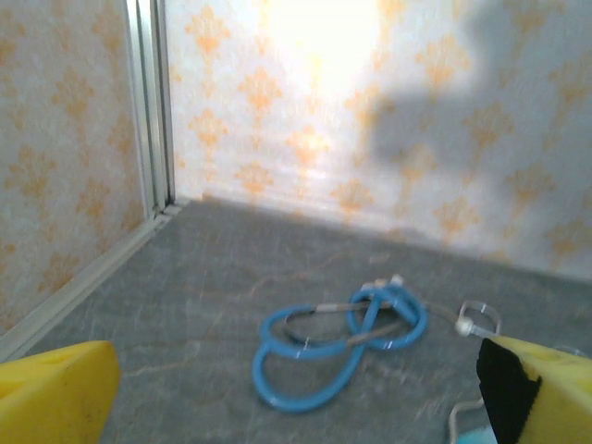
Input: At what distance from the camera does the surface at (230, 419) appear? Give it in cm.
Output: ~25.6 centimeters
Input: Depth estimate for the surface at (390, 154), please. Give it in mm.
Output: ~473 millimeters
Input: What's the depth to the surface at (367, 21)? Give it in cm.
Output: ~41.0 centimeters
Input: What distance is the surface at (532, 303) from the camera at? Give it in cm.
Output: ~40.2 centimeters
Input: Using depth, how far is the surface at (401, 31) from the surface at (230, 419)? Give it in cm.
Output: ~42.0 centimeters
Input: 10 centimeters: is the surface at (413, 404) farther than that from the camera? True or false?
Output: true
